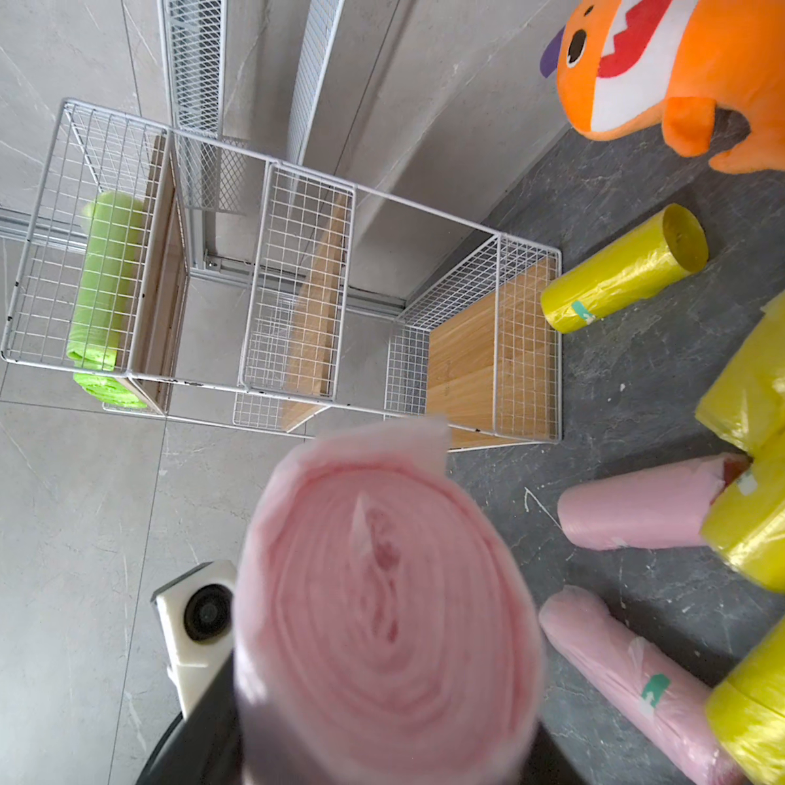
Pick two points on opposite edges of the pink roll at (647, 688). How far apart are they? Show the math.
Physical span ≈ 4.8 cm
Edge pixels: (623, 714), (674, 662)
Span in the image = √((674 - 623)² + (714 - 662)²) = 73 px
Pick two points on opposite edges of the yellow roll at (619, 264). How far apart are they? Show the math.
Physical span ≈ 4.9 cm
Edge pixels: (607, 246), (641, 299)
Span in the image = √((641 - 607)² + (299 - 246)²) = 63 px
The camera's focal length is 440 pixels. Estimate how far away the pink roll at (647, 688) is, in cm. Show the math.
Distance from the camera = focal length × physical span / span in the image = 440 × 4.8 / 73 = 28.9 cm
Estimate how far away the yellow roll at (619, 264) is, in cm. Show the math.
Distance from the camera = focal length × physical span / span in the image = 440 × 4.9 / 63 = 34.2 cm
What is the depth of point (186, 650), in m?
0.17
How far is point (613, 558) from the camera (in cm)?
37.6
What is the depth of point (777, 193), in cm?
29.5
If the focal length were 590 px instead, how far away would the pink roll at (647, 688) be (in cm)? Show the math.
Distance from the camera = focal length × physical span / span in the image = 590 × 4.8 / 73 = 38.8 cm
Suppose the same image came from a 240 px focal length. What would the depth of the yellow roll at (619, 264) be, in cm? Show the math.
Distance from the camera = focal length × physical span / span in the image = 240 × 4.9 / 63 = 18.7 cm
